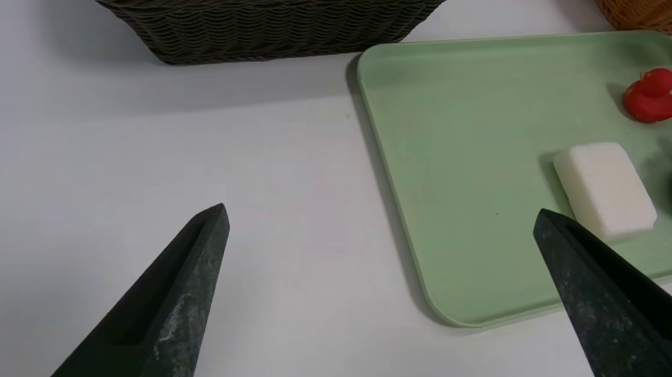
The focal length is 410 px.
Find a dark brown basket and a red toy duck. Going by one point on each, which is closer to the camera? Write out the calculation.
Dark brown basket: at (259, 25), depth ~ 31.6 cm
Red toy duck: at (651, 96), depth ~ 39.7 cm
Depths: 31.6 < 39.7
Closer: dark brown basket
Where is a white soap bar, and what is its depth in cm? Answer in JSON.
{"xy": [605, 188], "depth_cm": 34.0}
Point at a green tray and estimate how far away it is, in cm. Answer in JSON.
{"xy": [470, 160], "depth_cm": 36.2}
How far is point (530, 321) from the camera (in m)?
0.315
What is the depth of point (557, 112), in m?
0.402
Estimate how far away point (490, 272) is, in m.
0.323
